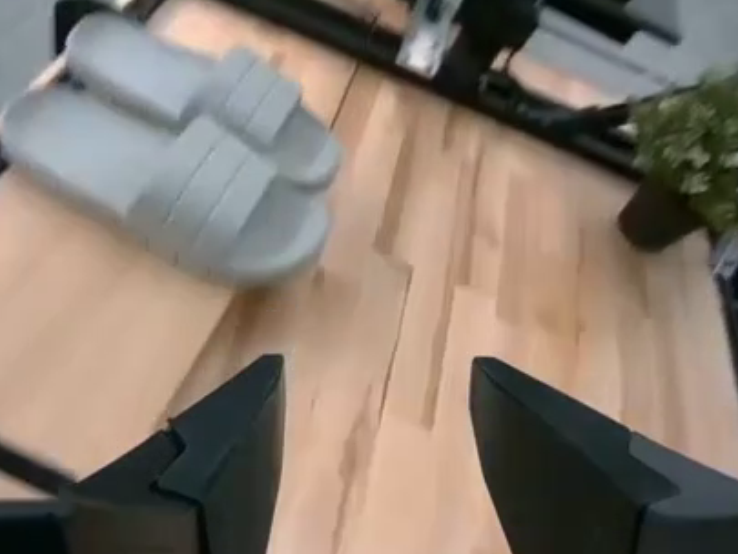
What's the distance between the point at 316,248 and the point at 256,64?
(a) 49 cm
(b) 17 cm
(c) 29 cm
b
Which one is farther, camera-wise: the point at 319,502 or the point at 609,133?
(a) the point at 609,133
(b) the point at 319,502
a
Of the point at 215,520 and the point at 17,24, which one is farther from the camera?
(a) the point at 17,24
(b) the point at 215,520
a
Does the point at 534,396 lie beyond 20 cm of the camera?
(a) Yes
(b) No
b
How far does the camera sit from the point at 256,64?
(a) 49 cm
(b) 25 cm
a
